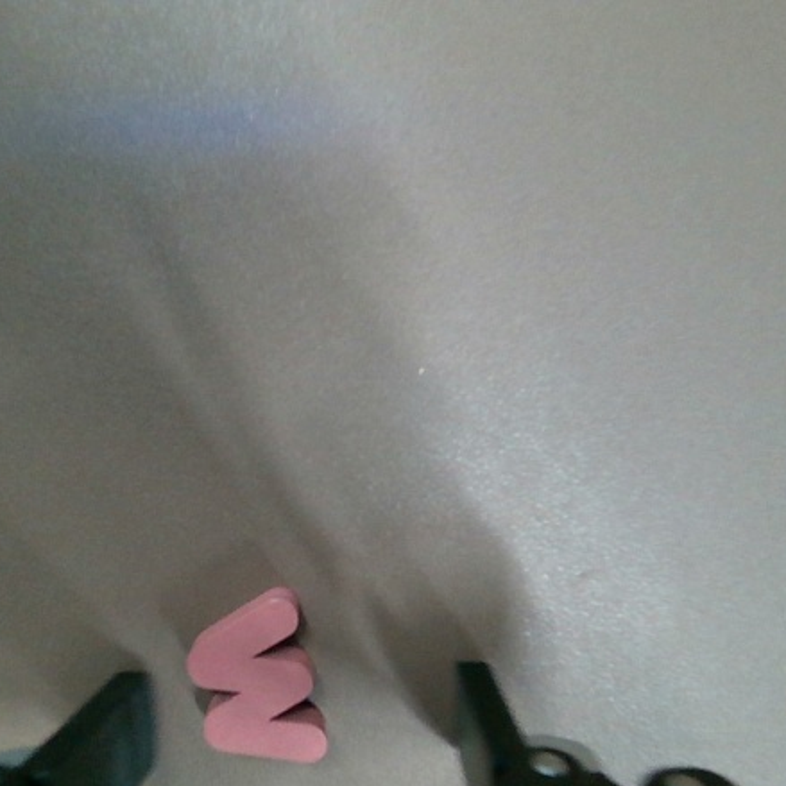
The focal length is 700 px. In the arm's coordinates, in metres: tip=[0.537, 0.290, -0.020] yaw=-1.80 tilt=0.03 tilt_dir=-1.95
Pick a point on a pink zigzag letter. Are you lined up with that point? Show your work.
Pink zigzag letter: pixel (262, 717)
Going straight down, the gripper lands at: (302, 684)
Offset right in the picture ≈ -0.007 m
Offset up in the picture ≈ 0.005 m (measured parallel to the ground, though from here the point appears below the landing spot)
Picture right, in the arm's axes = (cos(yaw), sin(yaw)) = (cos(-1.80), sin(-1.80)) = (-0.227, -0.974)
Picture up, in the arm's axes = (-sin(yaw), cos(yaw)) = (0.974, -0.227)
Move = offset right × picture right + offset up × picture up = -0.007 × (-0.227, -0.974) + 0.005 × (0.974, -0.227) = (0.006, 0.006) m
New position = tip + move = (0.537, 0.290) + (0.006, 0.006) = (0.543, 0.296) m
Distance to move = √(0.006² + 0.006²) = 0.008 m
Lined up (within 0.02 m)? 0.008 < 0.02, so yes
